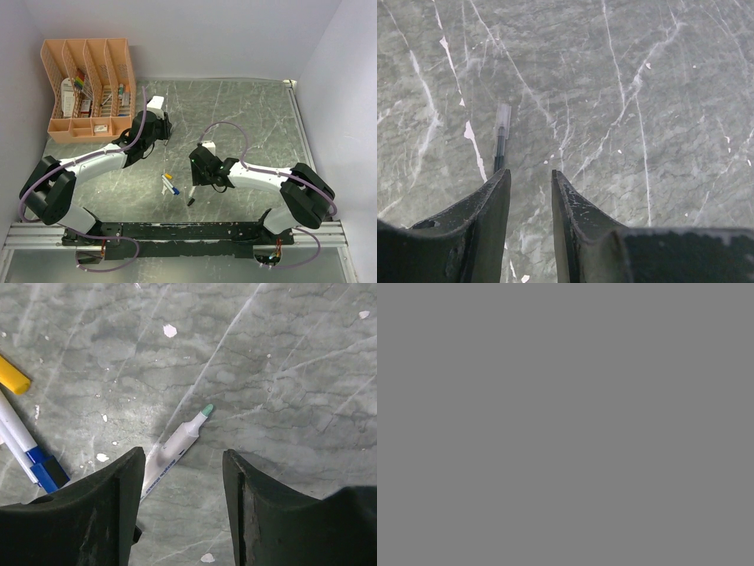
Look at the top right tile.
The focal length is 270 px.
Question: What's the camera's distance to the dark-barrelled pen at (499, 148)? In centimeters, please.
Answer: 29.6

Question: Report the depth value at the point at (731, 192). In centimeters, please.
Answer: 36.2

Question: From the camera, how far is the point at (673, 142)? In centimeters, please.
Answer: 36.3

